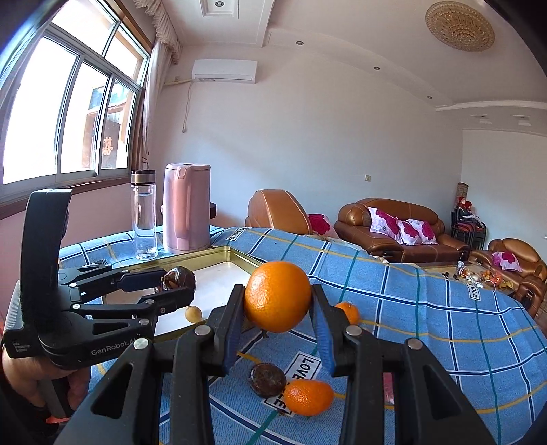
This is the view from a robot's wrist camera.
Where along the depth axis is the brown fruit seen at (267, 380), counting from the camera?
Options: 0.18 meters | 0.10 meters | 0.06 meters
0.18 meters
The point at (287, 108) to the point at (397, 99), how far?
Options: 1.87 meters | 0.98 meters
1.87 meters
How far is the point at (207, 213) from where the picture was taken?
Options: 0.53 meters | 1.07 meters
0.53 meters
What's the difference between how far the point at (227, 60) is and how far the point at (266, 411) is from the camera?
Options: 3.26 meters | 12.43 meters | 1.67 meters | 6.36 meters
1.67 meters
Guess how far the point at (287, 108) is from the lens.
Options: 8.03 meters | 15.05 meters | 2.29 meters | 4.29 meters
2.29 meters
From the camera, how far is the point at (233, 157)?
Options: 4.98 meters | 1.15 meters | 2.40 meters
2.40 meters
